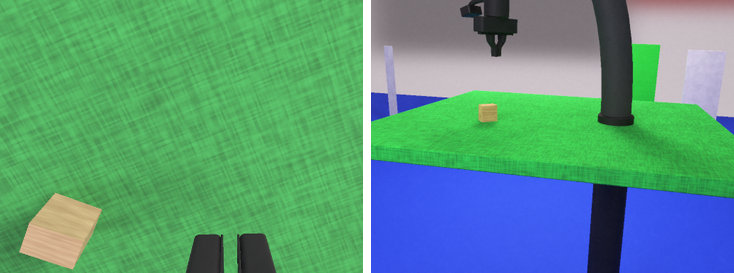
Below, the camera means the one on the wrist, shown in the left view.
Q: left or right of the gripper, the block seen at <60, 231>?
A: left
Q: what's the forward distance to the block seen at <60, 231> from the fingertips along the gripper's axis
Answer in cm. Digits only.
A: 10.6
